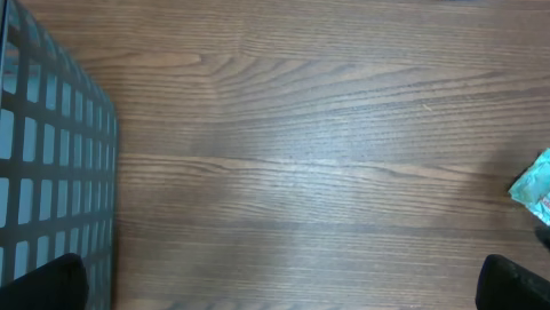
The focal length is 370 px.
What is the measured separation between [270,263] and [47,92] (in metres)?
0.28

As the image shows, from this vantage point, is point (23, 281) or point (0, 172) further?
point (0, 172)

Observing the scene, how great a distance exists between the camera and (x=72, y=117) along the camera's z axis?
0.29 meters

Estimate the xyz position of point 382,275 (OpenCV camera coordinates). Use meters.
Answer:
(0.123, 0.137, 0.427)

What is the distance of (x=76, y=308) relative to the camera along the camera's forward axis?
0.09 metres

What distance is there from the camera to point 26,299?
0.246ft

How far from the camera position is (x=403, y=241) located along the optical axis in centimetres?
43.1

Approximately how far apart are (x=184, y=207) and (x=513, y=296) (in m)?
0.38

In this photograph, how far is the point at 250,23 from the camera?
0.45 m

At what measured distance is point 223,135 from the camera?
1.430 feet

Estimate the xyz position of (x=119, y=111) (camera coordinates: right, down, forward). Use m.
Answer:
(-0.183, -0.051, 0.435)

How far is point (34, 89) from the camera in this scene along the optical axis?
230mm

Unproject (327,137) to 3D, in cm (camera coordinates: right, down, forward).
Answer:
(6.2, -2.0, 44.0)

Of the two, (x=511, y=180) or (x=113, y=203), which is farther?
(x=511, y=180)

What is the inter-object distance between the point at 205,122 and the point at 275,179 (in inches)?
4.13

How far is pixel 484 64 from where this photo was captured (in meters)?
0.46

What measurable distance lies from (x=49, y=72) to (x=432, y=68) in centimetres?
40.5

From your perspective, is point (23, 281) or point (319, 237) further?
point (319, 237)

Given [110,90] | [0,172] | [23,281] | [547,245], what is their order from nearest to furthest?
[23,281] → [0,172] → [547,245] → [110,90]

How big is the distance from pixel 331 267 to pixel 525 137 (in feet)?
0.93

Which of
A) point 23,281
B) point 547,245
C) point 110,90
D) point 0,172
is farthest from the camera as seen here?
point 110,90

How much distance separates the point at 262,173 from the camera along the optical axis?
43.3cm

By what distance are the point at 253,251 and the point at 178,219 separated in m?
0.09
